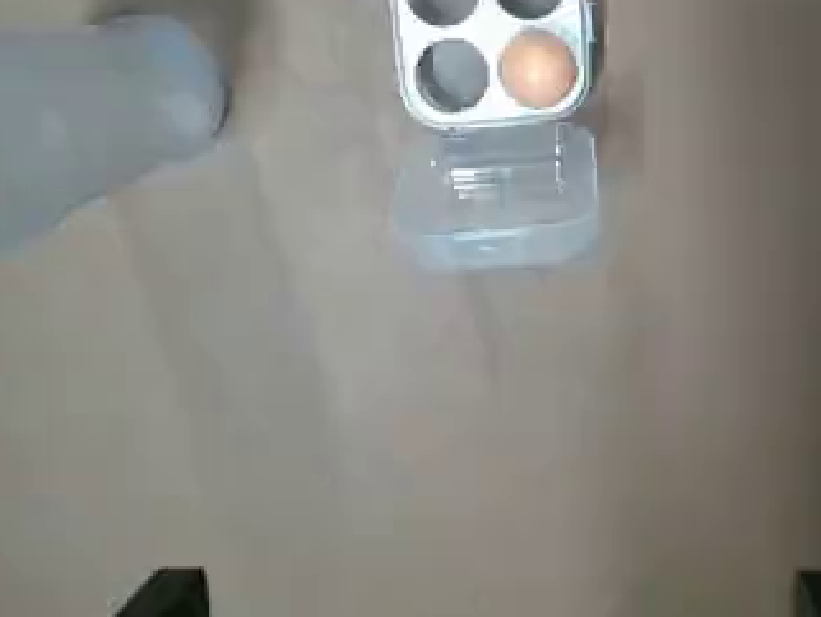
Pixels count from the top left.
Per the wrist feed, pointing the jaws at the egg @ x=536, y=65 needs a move up.
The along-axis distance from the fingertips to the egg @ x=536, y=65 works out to 38cm.
